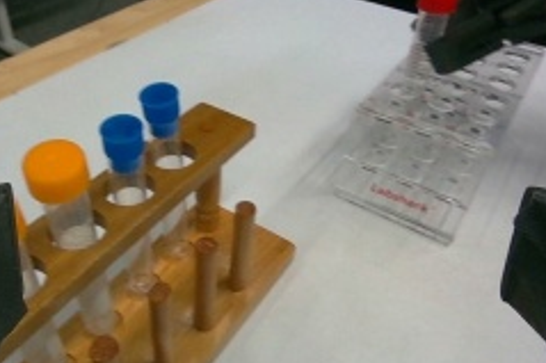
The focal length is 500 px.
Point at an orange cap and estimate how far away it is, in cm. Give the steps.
Position in the image: (55, 160)
Edges: (23, 171), (87, 171)
Span in pixels = 87 - 23 = 64 px
Real span ~ 2.0 cm
Distance = focal length * real span / span in pixels = 500 * 2.0 / 64 = 15.6 cm
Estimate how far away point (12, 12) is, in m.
2.068
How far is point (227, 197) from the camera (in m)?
0.337
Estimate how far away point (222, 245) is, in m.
0.283
